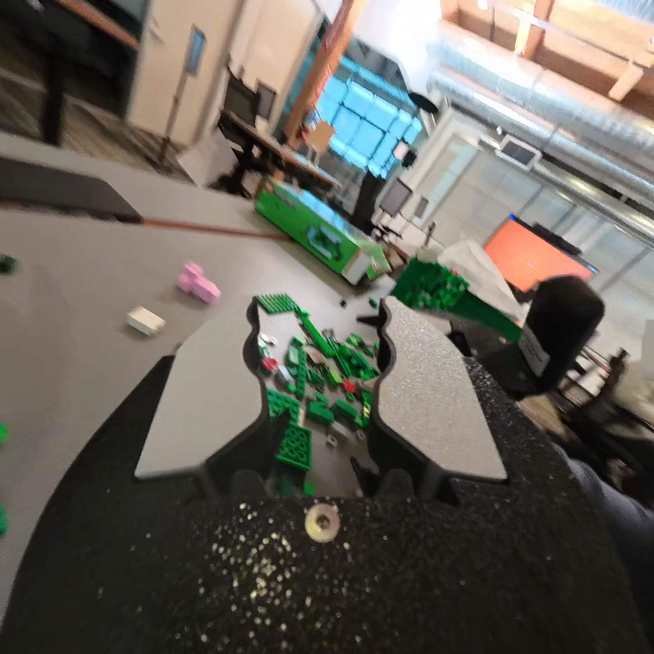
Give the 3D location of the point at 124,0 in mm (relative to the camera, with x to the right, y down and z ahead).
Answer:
(-1876, -3021, 2554)

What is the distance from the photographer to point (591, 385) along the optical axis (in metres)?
4.455

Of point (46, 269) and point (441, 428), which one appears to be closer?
point (441, 428)

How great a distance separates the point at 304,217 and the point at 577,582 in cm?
65.5

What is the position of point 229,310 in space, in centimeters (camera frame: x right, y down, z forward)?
(-3.8, -0.7, 11.2)

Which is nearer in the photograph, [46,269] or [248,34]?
[46,269]

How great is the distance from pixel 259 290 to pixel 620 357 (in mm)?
3052

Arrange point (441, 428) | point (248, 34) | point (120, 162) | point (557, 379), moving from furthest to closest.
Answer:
point (248, 34) > point (120, 162) > point (557, 379) > point (441, 428)

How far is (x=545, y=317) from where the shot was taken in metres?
0.233

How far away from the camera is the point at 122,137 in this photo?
2740mm

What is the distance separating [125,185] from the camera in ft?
1.308

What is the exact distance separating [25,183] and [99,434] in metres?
0.370

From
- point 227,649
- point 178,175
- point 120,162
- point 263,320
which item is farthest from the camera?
point 178,175

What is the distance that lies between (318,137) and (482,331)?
9.284 feet

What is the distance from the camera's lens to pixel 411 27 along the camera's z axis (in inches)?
149.40

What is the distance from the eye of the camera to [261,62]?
3891mm

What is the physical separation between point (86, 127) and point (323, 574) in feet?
11.921

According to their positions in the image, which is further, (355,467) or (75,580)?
(355,467)

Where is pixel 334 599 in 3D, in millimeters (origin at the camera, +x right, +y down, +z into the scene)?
(1, 38, 43)

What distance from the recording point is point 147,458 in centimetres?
6.3

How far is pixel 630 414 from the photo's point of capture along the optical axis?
2.178 m

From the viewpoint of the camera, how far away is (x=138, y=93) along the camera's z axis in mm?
3075

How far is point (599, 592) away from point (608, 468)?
3162 millimetres
